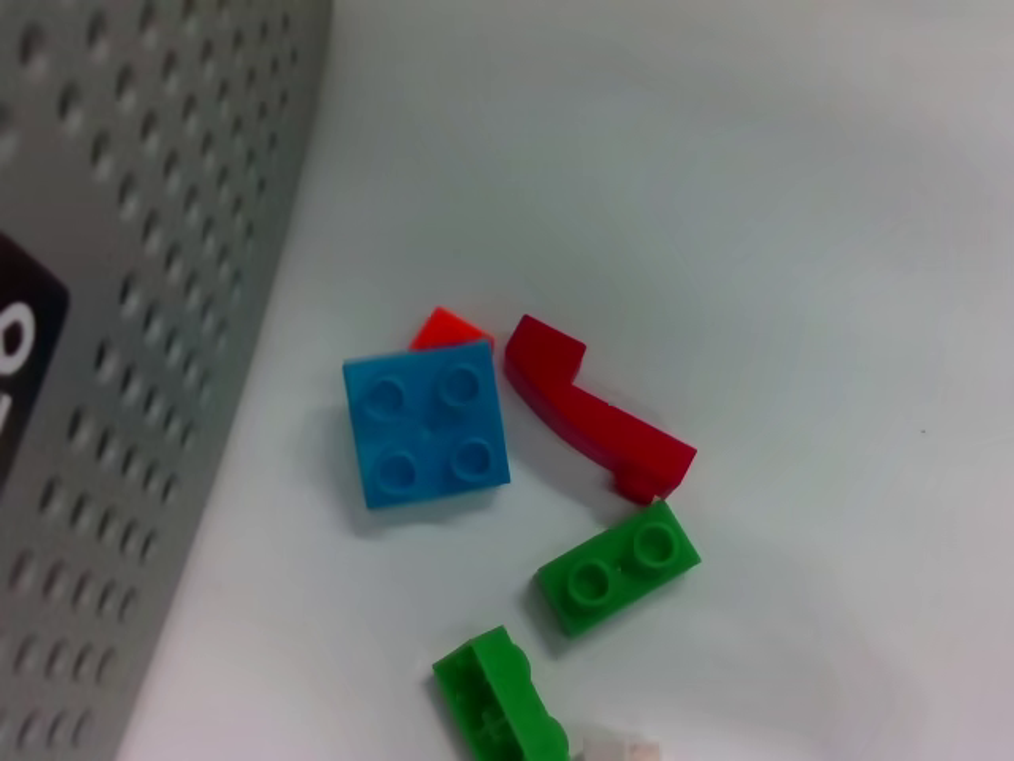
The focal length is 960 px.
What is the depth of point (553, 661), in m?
0.20
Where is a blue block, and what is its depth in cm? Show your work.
Pixel: (430, 430)
Edge pixels: (415, 350), (439, 498)
Size in the image = sqrt((439 - 415)^2 + (498 - 350)^2) = 150 px
Real size: about 3.1 cm
Depth = focal length * real size / size in the image = 960 * 3.1 / 150 = 19.8 cm
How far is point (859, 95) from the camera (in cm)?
24.3
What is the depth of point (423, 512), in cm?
20.8
